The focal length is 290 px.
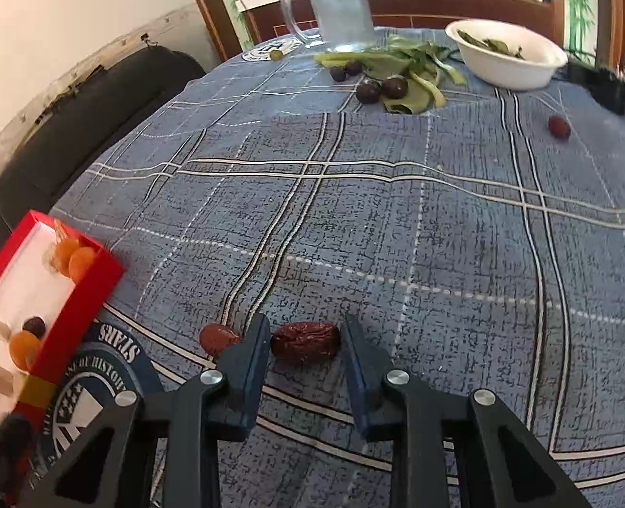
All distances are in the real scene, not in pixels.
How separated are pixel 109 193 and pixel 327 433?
330 mm

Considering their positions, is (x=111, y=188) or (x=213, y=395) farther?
(x=111, y=188)

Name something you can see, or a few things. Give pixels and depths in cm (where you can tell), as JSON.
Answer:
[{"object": "wrinkled red date", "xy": [305, 343], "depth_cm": 11.6}, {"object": "blue plaid tablecloth", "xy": [450, 220], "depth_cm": 14.9}, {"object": "clear jug", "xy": [341, 6]}, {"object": "white bowl", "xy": [504, 52]}]

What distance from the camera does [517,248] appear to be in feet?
0.418

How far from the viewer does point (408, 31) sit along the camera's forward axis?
0.379m

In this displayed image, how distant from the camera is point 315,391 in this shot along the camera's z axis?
0.376ft

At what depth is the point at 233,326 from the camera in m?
0.142

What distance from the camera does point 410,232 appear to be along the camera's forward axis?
5.96 inches

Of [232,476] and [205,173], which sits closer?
[232,476]

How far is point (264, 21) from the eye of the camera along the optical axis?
0.919m

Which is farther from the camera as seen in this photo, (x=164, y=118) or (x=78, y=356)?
(x=164, y=118)

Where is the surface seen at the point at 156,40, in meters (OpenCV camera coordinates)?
(-0.773, -1.064, 1.006)

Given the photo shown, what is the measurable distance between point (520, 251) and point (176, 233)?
22.3 cm

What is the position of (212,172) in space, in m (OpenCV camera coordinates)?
(-0.086, -0.070, 0.234)

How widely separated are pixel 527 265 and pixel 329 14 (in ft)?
1.245

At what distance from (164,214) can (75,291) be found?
9.8cm

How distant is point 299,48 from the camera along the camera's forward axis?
1.386 ft

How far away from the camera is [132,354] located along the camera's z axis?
143 millimetres
